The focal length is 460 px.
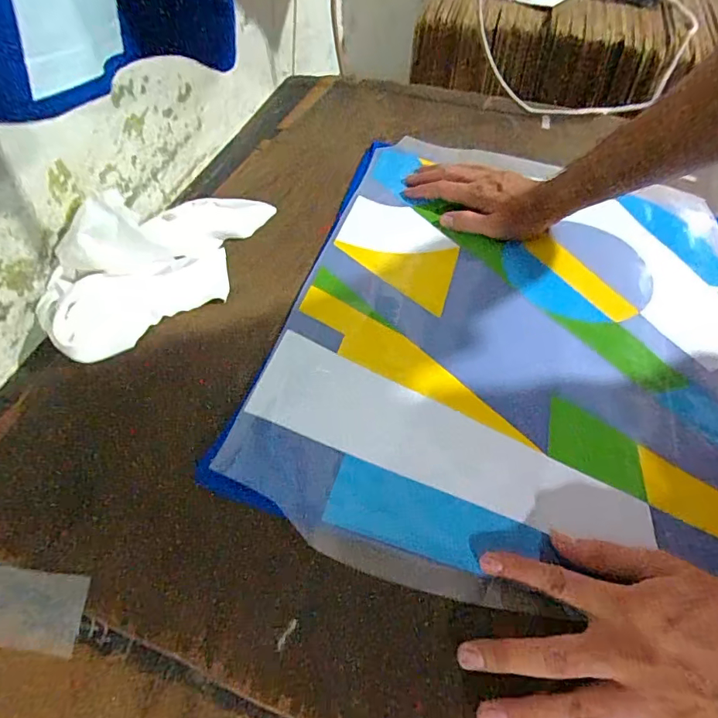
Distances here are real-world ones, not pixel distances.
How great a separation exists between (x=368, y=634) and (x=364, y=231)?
15.46 inches

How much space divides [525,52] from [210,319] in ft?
2.39

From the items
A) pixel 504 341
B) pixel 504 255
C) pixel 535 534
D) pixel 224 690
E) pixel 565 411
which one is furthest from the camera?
pixel 504 255

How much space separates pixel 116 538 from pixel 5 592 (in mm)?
72

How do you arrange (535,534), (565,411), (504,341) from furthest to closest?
(504,341)
(565,411)
(535,534)

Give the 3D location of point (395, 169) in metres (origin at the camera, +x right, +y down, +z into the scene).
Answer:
(0.047, -0.240, 0.586)

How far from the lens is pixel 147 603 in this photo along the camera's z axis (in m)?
0.30

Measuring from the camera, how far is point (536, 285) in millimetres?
481

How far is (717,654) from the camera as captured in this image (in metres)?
0.25

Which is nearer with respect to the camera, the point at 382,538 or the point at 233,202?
the point at 382,538

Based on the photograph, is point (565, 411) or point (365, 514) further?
point (565, 411)

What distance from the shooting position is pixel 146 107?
480mm

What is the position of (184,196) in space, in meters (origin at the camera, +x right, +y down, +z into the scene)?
(-0.212, -0.198, 0.563)

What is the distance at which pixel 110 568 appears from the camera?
31.0 cm

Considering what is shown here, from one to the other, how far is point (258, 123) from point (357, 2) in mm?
549

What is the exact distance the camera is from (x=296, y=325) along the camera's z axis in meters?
0.43

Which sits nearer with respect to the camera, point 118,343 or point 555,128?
point 118,343

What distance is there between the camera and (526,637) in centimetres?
27.8

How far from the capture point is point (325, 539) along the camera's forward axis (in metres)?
0.32

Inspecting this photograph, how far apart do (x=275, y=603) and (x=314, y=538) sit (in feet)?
0.15

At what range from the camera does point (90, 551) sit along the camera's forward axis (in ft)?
1.03

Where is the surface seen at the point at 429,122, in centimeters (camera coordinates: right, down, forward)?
(10.2, -34.3, 67.1)

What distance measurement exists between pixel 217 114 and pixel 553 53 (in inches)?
22.82
